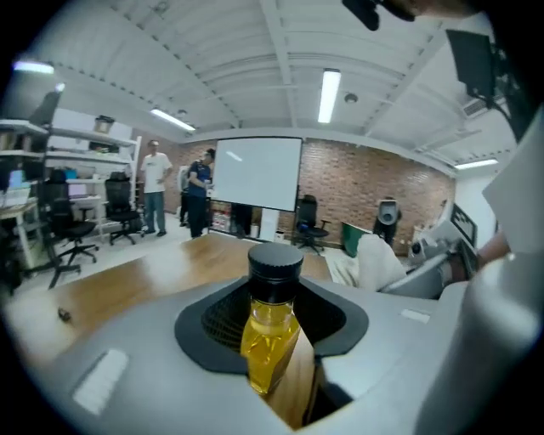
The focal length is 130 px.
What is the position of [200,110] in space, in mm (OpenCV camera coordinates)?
(-1756, -2573, 2412)

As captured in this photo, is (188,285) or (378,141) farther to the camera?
(378,141)

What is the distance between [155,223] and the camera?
8.325ft

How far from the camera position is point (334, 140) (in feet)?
8.501

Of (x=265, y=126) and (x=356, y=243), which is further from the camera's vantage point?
(x=265, y=126)

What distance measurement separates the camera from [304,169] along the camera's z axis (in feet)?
9.160

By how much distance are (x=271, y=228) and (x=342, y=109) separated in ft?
9.396

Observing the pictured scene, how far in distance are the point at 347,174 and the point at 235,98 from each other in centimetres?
293.3

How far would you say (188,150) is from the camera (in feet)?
11.426

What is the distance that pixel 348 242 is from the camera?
228.1cm

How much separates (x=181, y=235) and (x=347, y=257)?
10.930 ft

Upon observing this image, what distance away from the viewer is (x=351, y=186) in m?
2.598

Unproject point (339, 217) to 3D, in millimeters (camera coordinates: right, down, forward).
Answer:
(1534, 51, 2694)

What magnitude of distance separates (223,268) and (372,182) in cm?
339.2

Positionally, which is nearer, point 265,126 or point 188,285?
point 188,285

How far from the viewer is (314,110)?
221.3cm

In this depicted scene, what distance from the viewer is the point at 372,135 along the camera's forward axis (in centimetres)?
236.4
